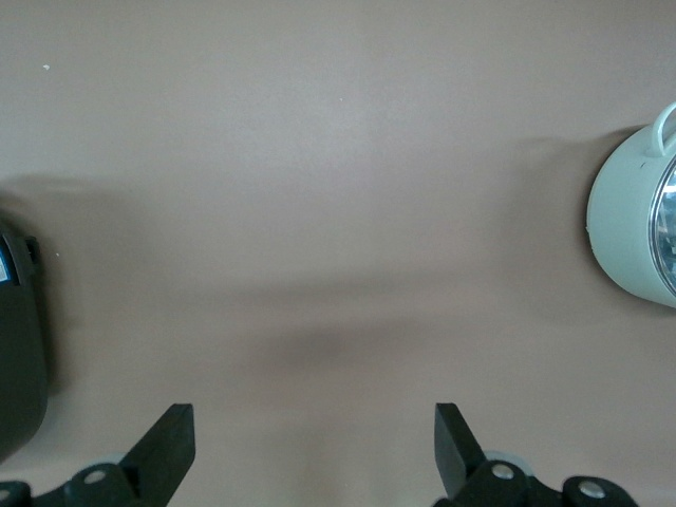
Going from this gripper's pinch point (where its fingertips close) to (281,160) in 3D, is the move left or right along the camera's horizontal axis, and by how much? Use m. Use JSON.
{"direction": "left", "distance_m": 0.069}

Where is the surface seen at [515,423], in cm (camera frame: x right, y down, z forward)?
(26.4, 25.0, 61.5)

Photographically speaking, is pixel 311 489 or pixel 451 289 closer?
pixel 451 289

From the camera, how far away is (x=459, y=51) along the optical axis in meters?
0.53

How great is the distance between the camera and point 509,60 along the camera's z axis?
53.1cm

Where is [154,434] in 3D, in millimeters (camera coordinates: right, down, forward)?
(-60, 56, 130)

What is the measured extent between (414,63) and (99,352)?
591 mm

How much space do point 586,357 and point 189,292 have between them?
585 mm

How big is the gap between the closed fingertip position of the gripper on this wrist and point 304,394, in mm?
460

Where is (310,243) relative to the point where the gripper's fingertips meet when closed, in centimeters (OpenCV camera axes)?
(-3.3, -8.2, 40.0)

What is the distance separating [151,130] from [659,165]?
60.9cm

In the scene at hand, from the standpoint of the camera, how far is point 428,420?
2.008 feet

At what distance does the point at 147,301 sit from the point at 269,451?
11.30 inches

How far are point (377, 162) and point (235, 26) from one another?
0.25 metres

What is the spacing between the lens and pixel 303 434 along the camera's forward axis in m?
0.61

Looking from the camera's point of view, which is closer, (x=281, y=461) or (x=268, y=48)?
(x=268, y=48)

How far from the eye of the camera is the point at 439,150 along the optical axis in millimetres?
548

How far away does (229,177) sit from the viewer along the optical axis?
21.57 inches

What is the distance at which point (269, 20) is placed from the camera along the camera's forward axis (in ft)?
1.70

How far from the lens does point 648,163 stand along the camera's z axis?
1.506 feet

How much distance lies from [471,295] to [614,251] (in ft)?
0.60

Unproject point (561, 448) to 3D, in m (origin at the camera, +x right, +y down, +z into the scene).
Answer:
(0.338, 0.292, 0.623)

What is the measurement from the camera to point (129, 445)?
609 mm

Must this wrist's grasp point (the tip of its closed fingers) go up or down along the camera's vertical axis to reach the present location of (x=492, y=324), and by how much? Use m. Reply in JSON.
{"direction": "down", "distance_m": 0.034}
